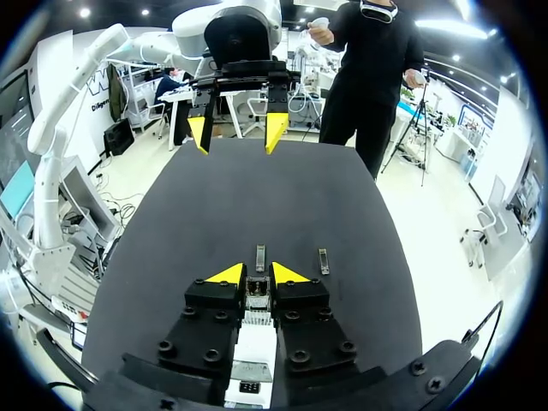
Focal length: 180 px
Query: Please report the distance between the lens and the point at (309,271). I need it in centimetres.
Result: 30.2
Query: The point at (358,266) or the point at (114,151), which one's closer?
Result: point at (358,266)
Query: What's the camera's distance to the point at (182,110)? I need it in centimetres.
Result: 194.3
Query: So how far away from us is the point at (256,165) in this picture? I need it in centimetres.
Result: 52.4
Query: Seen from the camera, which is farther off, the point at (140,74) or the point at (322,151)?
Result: point at (140,74)
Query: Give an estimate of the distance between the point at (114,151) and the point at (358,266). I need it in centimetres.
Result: 339.4
